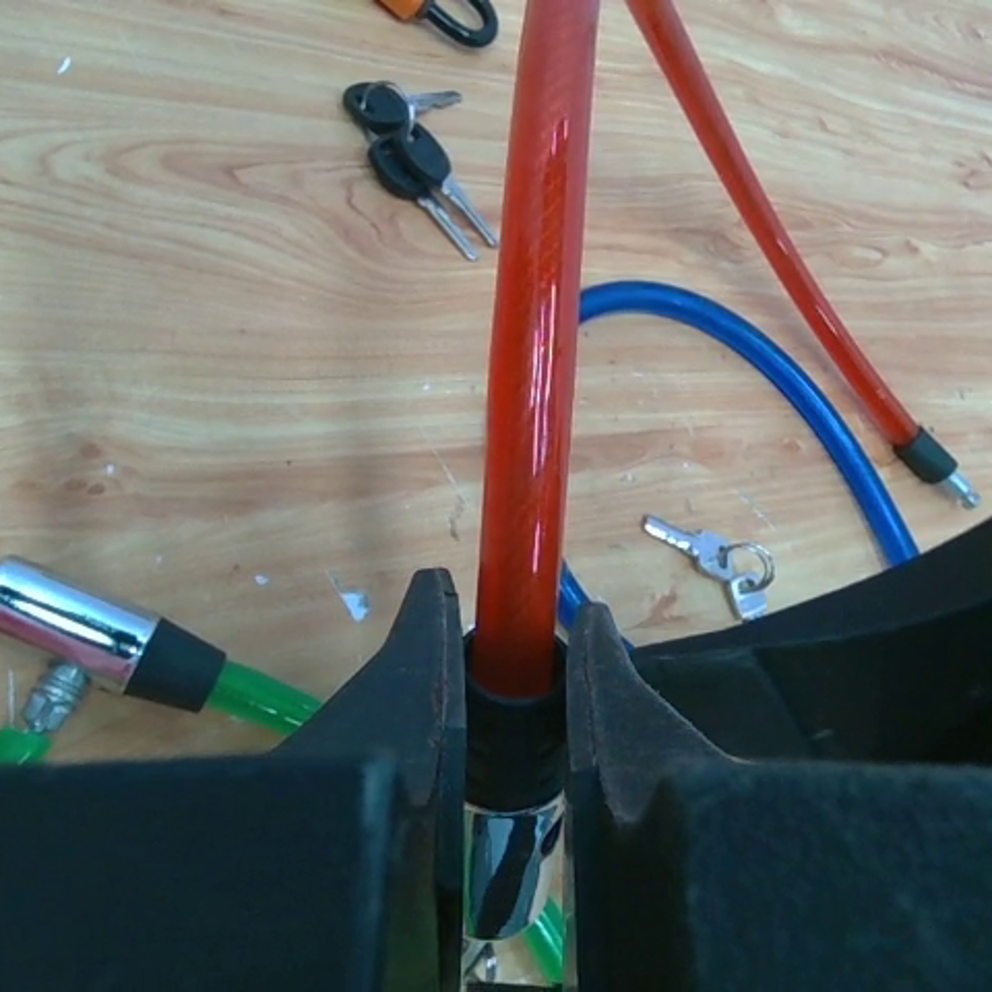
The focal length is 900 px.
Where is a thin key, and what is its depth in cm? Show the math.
Pixel: (703, 546)
Opposite edges: (662, 519), (735, 571)
Apparent size = √((735 - 662)² + (571 - 519)²) = 90 px
Real size ≈ 3.6 cm
Distance = focal length · real size / apparent size = 900 · 3.6 / 90 = 36.0 cm
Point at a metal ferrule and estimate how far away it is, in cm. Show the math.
Pixel: (34, 608)
Opposite edges: (46, 651), (79, 587)
Apparent size = √((79 - 46)² + (651 - 587)²) = 72 px
Real size ≈ 1.7 cm
Distance = focal length · real size / apparent size = 900 · 1.7 / 72 = 21.2 cm
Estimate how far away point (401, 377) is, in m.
0.30
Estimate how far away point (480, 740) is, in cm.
8.7
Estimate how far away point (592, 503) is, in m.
0.33
